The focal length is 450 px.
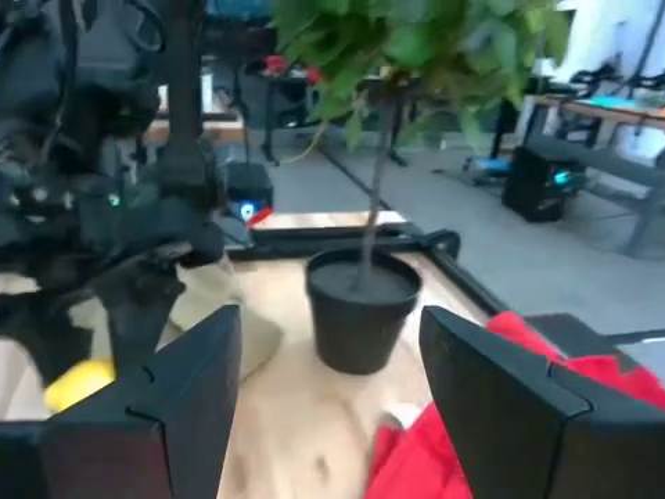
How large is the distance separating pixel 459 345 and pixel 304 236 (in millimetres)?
655

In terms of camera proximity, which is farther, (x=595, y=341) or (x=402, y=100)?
(x=595, y=341)

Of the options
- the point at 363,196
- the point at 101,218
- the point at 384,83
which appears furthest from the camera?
the point at 363,196

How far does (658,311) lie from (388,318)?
2587mm

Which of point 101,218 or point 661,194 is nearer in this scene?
point 101,218

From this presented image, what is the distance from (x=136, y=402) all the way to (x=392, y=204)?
11.588 feet

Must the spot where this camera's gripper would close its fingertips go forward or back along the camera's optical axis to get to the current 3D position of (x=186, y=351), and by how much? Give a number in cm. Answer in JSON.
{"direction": "back", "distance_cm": 3.2}

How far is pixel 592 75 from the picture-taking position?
145.38 inches

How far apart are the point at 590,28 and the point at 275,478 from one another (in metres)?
4.386

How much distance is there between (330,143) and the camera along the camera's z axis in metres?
5.070

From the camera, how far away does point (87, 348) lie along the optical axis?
275 millimetres

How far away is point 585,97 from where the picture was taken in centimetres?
368.7

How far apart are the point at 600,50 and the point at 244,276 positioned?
13.632ft

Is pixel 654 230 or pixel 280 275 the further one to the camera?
pixel 654 230

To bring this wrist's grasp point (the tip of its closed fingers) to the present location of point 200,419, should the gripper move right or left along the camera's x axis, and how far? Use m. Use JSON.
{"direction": "left", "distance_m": 0.024}

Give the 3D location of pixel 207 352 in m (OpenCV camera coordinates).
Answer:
(-0.022, 0.018, 0.077)

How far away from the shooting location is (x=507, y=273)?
2652 mm

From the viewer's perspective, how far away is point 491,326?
1.695ft

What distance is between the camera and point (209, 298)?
492 mm

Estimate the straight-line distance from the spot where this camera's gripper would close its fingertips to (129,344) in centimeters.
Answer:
17.8

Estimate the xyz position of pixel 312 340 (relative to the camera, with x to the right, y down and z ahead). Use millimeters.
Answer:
(-24, 103, 515)

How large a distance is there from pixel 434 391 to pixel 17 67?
27.3cm

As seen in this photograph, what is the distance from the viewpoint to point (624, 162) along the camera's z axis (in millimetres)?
3152

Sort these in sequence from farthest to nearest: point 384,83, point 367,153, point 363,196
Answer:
point 367,153 > point 363,196 > point 384,83

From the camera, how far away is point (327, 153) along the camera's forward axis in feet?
15.675

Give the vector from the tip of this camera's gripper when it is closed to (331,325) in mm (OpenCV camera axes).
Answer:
(-4, 55, 331)

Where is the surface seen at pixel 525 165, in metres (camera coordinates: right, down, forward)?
(1.459, -0.637, 3.526)
